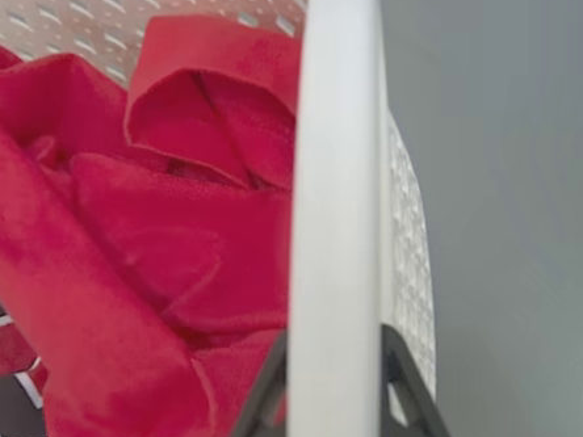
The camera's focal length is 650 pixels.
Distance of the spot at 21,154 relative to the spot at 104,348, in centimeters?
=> 5.6 cm
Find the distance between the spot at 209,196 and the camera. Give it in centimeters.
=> 18.4 cm
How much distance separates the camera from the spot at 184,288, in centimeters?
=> 17.5 cm
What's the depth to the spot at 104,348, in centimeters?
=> 16.1 cm
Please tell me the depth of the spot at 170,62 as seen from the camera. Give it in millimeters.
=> 169 mm
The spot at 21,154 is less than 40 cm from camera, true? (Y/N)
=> Y
